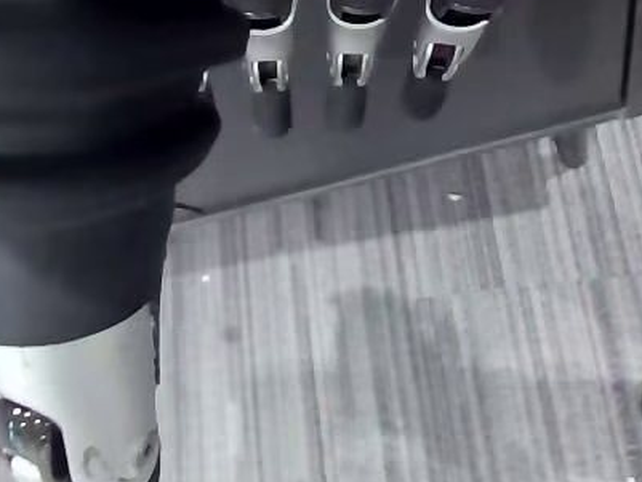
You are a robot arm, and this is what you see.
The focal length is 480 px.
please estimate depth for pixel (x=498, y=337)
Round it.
Around 61 cm
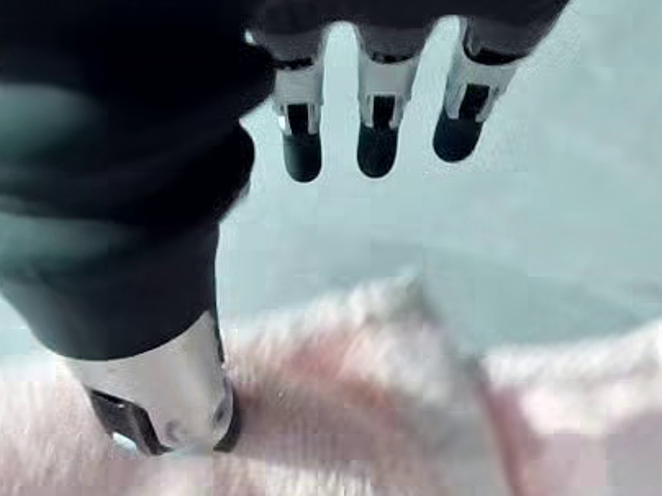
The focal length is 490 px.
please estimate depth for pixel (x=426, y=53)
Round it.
Around 26 cm
